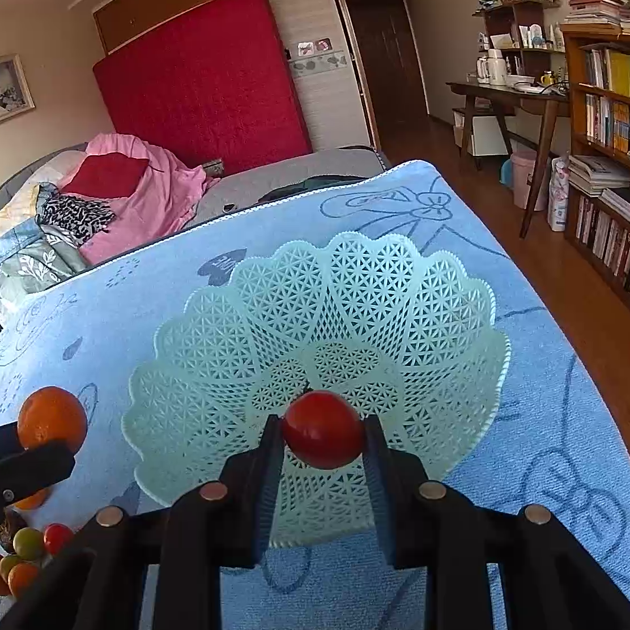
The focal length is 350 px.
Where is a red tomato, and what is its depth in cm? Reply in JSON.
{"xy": [322, 429], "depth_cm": 10.8}
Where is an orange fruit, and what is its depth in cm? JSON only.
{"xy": [51, 413], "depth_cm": 12.0}
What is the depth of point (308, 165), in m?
1.844
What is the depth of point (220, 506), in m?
0.072
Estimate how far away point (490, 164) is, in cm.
232.8
